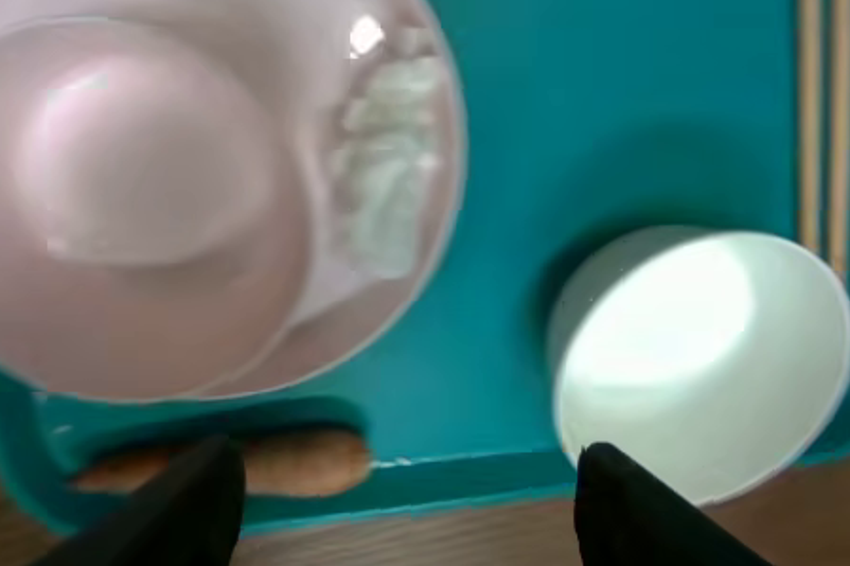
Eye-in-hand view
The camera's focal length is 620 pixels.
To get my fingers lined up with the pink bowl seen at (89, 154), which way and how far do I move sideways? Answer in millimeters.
Left: 113 millimeters

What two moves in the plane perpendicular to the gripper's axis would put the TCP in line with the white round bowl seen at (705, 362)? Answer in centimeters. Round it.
Right: 13 centimeters, down: 9 centimeters

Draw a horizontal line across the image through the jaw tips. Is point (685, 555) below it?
Yes

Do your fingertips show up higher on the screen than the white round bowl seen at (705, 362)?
No

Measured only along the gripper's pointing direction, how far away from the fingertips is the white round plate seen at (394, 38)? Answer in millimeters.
145 millimeters

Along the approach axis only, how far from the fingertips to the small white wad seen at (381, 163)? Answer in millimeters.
134 millimeters

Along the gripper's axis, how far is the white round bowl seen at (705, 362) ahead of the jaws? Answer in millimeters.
155 millimeters

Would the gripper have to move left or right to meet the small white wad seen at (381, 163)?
Left

